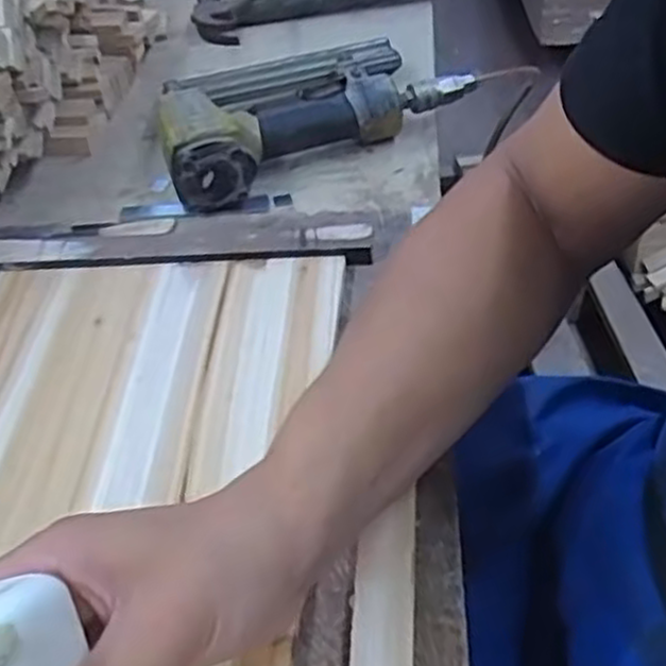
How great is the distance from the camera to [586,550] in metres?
0.474

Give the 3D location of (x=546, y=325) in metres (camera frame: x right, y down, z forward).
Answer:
(0.111, -0.004, 0.419)

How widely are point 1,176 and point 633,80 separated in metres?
0.467

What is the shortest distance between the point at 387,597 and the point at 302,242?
0.851 feet

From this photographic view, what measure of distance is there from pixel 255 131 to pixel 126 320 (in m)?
0.196

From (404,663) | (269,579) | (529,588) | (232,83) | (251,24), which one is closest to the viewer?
(269,579)

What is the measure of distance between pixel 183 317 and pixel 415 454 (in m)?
0.216

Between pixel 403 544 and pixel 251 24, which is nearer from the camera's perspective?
pixel 403 544

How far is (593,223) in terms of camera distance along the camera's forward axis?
41.0 centimetres

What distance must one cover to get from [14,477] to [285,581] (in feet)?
0.696

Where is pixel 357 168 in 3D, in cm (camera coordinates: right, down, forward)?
(2.0, -13.4, 66.5)

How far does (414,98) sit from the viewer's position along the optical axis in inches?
26.69

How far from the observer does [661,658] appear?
0.386 m

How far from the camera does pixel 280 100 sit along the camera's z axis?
2.293 feet

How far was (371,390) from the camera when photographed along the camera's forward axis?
35.4 cm

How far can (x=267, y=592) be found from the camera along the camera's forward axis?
298 millimetres

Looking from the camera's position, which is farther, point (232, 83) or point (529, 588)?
point (232, 83)

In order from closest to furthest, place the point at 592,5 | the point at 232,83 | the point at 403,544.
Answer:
the point at 403,544
the point at 232,83
the point at 592,5

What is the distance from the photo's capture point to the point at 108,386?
1.630 feet

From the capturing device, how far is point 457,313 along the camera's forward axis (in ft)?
1.245

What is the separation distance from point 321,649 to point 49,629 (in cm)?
15.2

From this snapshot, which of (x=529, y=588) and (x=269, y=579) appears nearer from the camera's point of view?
(x=269, y=579)

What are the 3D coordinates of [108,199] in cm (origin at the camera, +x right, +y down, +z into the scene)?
(-17.9, -10.7, 66.2)
